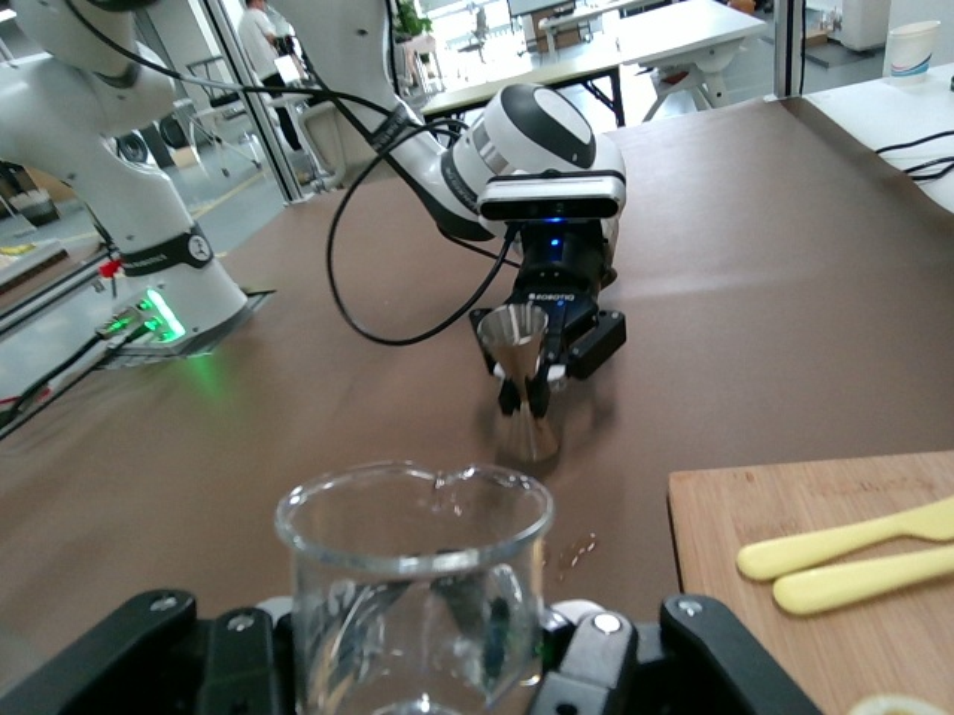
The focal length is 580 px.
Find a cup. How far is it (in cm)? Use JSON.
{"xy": [419, 562], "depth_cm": 12.3}
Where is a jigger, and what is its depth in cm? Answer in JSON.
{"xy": [512, 331], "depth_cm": 42.1}
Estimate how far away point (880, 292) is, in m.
0.550
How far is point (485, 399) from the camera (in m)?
0.566
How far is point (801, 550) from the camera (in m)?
0.324
